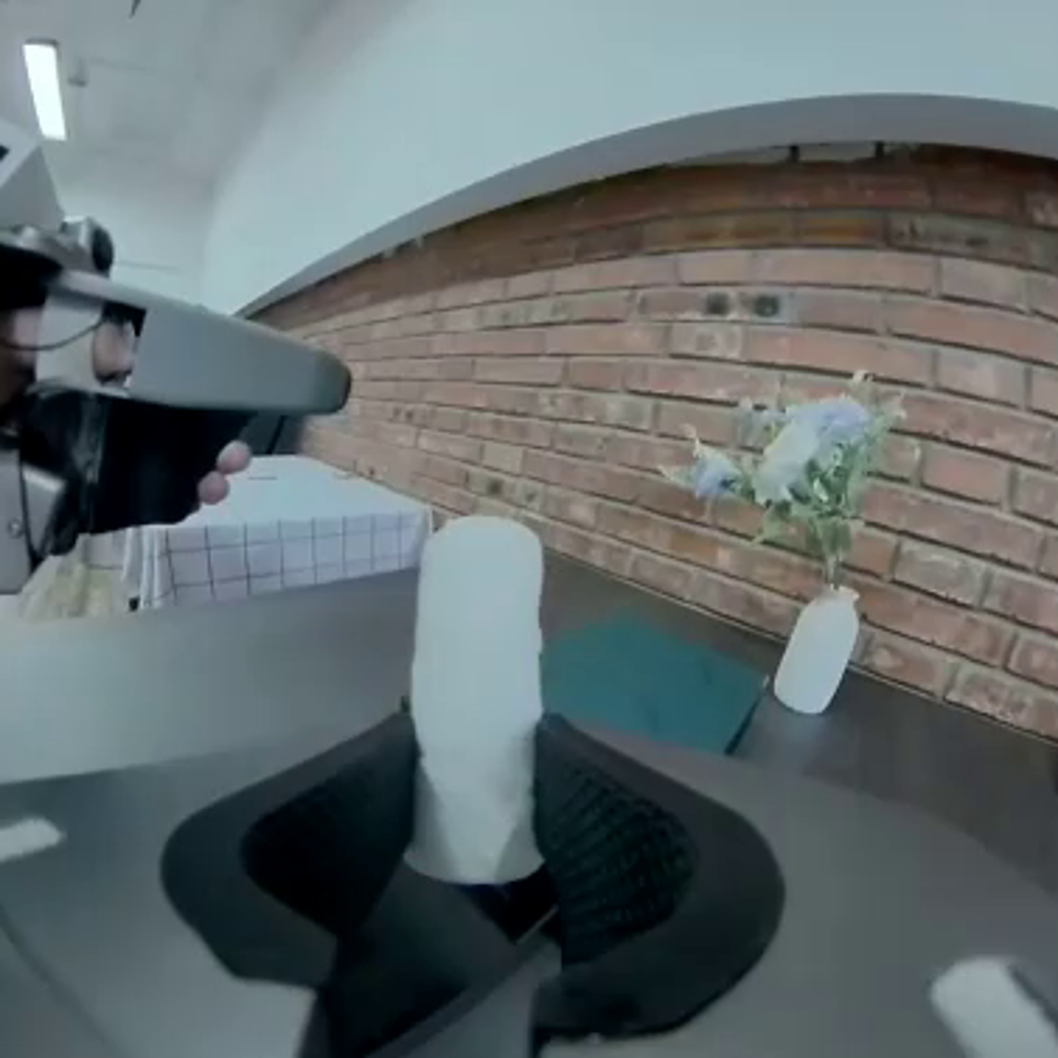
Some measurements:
[request] Tell me if the small white cylinder would slide into a 7 centimetres opening without touching the sides. (yes/no)
[reply] yes
[request] Estimate the camera's range to the teal flat box. Give it in centimeters. No need to be exact. Spell it out.
[reply] twenty-seven centimetres
